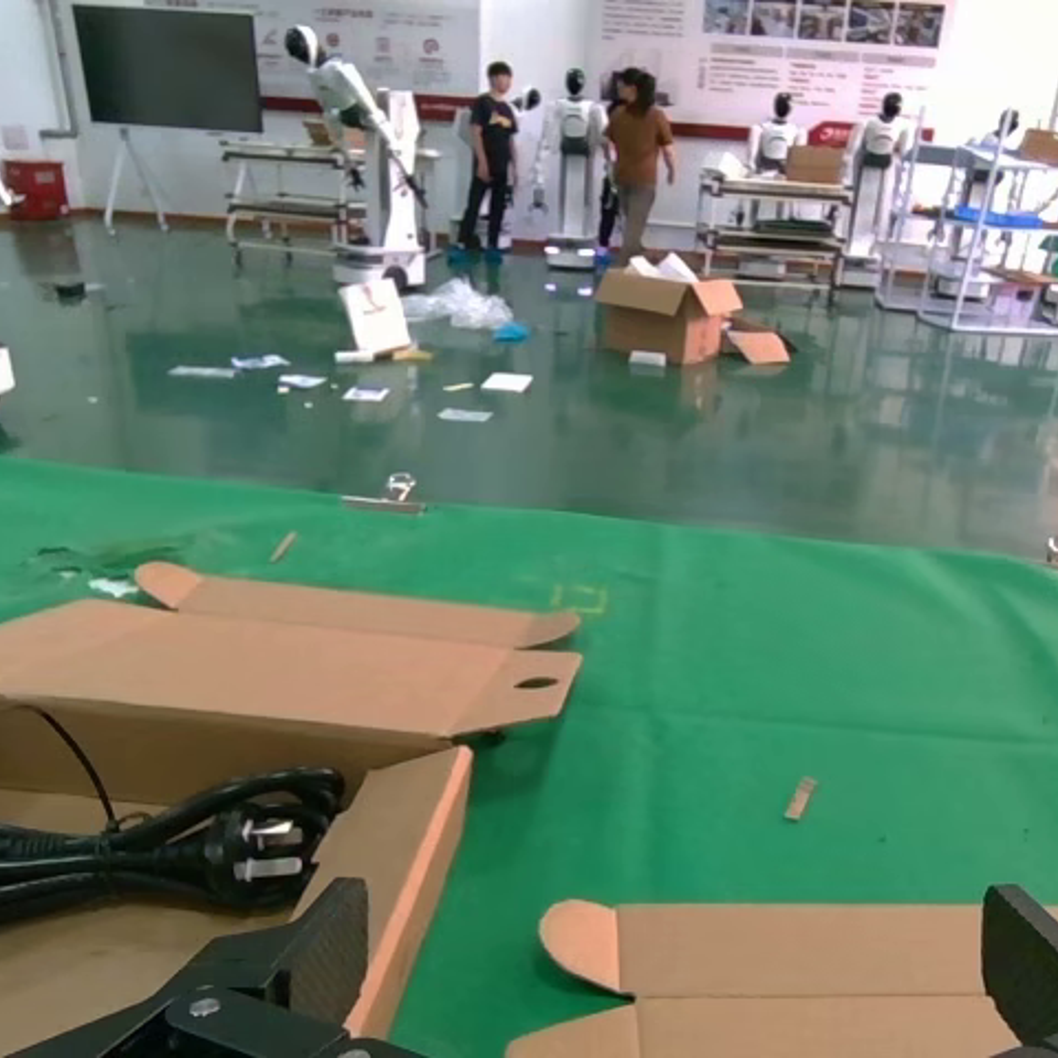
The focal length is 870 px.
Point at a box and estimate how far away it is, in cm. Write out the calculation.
Position in the image: (671, 318)
Endpoints: (605, 313), (722, 323)
Span in the image = √((722 − 605)² + (323 − 313)²) = 117 px
Physical span ≈ 56.8 cm
Depth = focal length × physical span ÷ span in the image = 870 × 56.8 ÷ 117 = 422.4 cm
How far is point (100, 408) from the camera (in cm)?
305.9
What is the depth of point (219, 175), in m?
5.610
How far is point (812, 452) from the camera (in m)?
3.171
